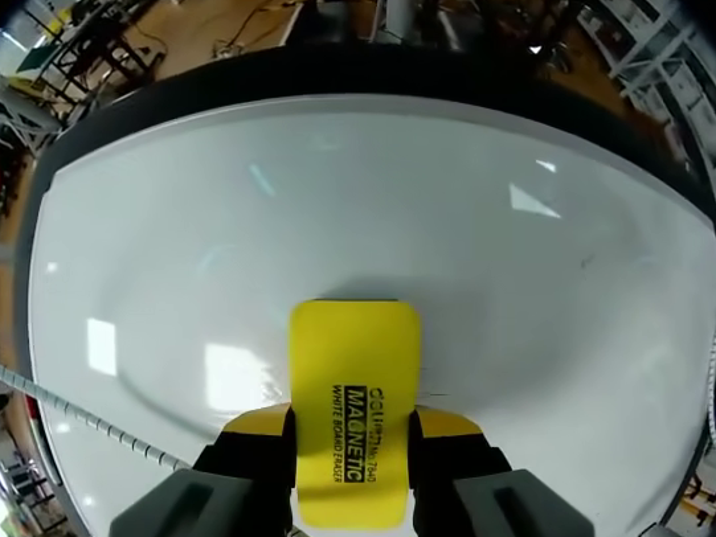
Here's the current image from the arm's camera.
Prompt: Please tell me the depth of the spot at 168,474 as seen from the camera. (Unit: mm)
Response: 114 millimeters.

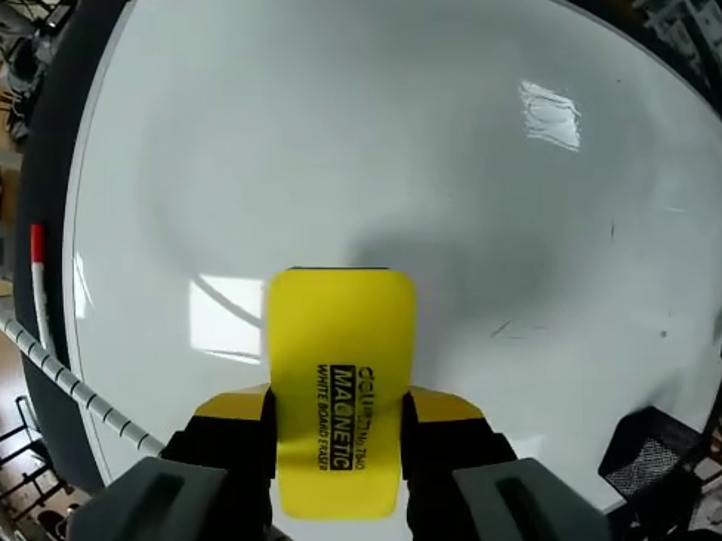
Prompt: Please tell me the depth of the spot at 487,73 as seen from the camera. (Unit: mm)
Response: 178 millimeters.

